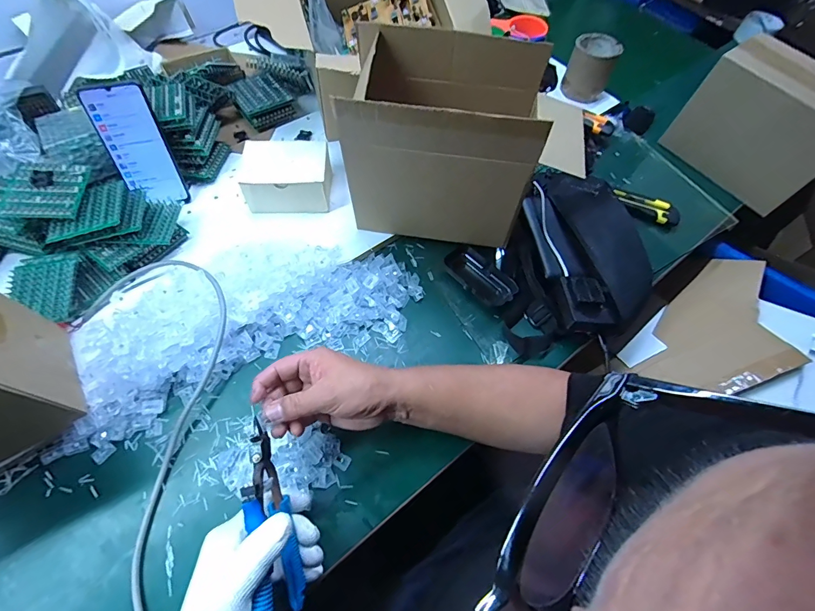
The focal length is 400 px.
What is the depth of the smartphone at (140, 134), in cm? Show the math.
Opposite edges: (105, 84), (164, 202)
Real span across the line of sight ≈ 18.2 cm
Span in pixels = √((164 - 105)² + (202 - 84)²) = 132 px
Depth = focal length · real span / span in pixels = 400 · 18.2 / 132 = 55.2 cm
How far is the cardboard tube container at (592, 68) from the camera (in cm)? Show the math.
Opposite edges: (603, 33), (579, 102)
Real span across the line of sight ≈ 14.1 cm
Span in pixels = √((603 - 579)² + (102 - 33)²) = 73 px
Depth = focal length · real span / span in pixels = 400 · 14.1 / 73 = 77.3 cm
